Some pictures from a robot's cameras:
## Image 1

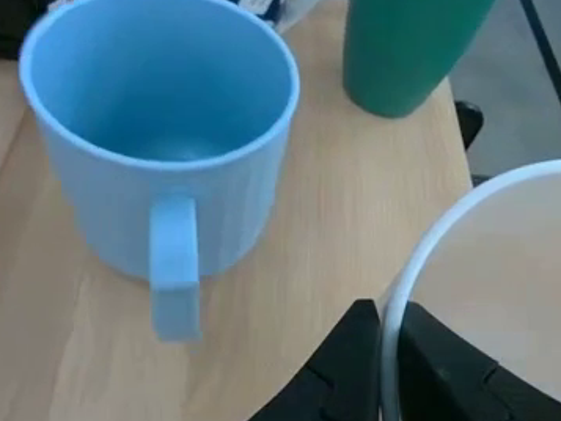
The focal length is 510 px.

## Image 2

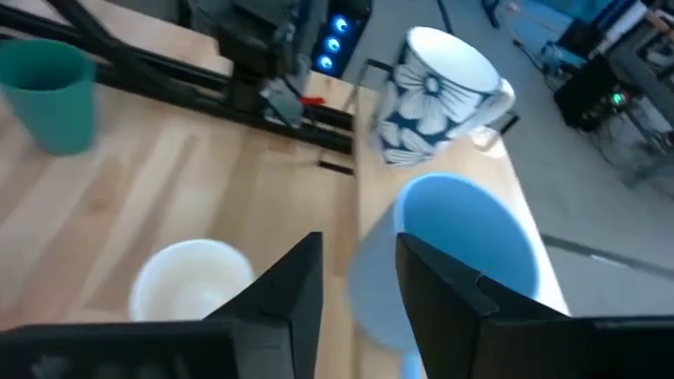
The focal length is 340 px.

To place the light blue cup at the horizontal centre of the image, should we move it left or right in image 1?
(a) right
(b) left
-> (a) right
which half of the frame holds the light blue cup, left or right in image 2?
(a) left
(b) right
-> (b) right
